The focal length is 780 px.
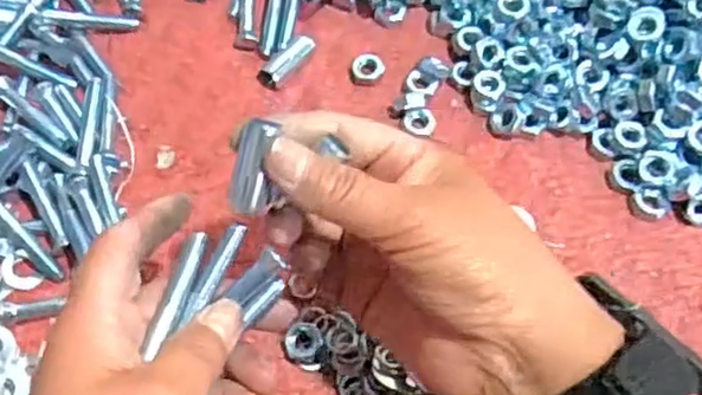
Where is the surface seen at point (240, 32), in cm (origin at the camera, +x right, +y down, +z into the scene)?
(-6.3, -9.2, 43.1)

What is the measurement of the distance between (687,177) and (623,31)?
0.262 feet

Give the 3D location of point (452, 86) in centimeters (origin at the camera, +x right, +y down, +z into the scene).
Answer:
(5.2, -5.9, 42.9)

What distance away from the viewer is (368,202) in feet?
0.880

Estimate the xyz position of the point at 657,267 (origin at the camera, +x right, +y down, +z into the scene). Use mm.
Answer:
(142, 33, 392)

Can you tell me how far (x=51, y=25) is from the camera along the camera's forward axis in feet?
1.356

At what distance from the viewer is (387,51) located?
442 mm

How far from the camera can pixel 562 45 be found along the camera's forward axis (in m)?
0.429

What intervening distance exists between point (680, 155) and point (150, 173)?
26.2cm

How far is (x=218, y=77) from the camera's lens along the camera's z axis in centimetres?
42.2

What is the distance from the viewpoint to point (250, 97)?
418 mm

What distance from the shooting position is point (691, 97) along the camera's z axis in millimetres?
412

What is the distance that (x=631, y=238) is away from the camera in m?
0.400

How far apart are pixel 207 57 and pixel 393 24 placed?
10.7 cm

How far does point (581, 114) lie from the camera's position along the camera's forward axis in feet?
1.374

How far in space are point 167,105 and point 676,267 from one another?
264 millimetres

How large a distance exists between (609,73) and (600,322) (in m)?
0.191

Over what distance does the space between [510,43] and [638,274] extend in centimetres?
13.4
